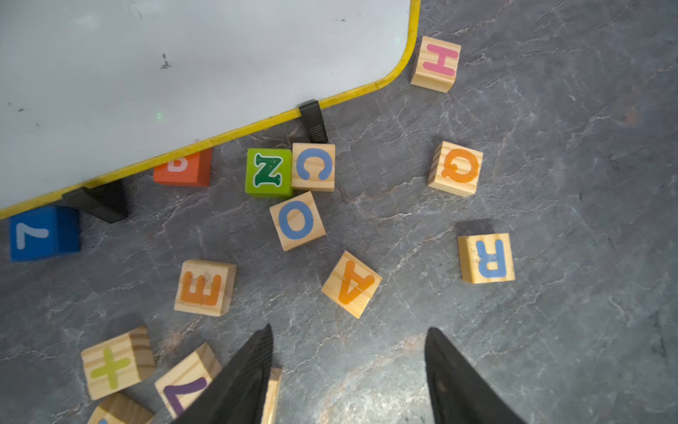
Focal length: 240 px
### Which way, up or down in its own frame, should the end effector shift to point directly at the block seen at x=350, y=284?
The gripper should go down.

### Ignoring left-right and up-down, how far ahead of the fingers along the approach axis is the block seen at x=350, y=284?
That'd be 5.6 centimeters.

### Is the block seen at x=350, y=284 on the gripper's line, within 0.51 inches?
Nope.

